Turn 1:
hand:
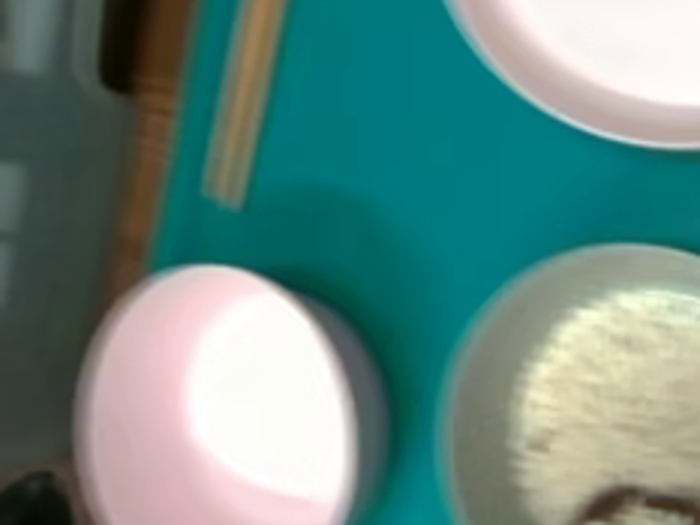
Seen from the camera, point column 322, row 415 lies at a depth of 0.371 m.
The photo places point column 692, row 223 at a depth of 0.315 m.
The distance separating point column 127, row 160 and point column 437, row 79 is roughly 0.157 m.
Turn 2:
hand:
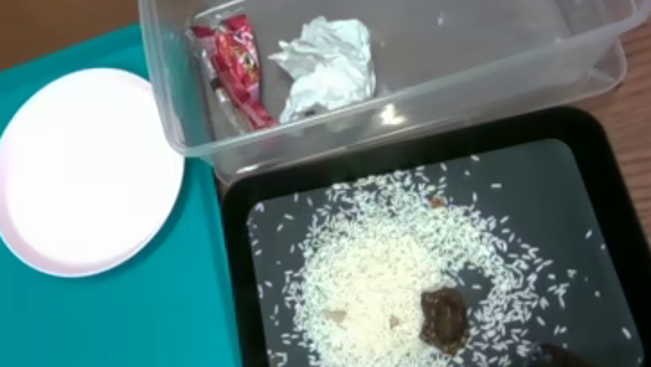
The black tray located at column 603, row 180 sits 0.426 m from the camera.
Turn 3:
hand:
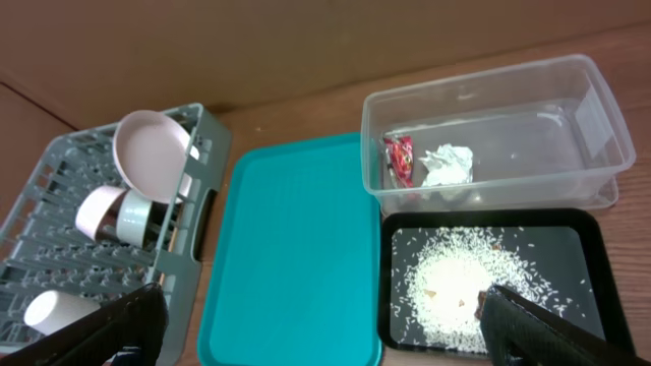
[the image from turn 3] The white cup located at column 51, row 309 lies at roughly 0.527 m from the camera.
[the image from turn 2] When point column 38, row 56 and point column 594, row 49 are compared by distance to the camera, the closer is point column 594, row 49.
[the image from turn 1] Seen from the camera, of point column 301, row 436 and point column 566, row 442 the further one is point column 301, row 436.
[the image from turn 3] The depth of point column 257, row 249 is 0.597 m.
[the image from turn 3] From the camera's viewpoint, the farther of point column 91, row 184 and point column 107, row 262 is point column 91, row 184.
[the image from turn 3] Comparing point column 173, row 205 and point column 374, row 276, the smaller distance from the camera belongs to point column 374, row 276.
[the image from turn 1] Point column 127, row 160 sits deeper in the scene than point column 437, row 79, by 0.082 m.
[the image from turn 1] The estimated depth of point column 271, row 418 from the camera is 0.386 m.
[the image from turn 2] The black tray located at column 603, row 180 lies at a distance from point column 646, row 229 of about 0.045 m.
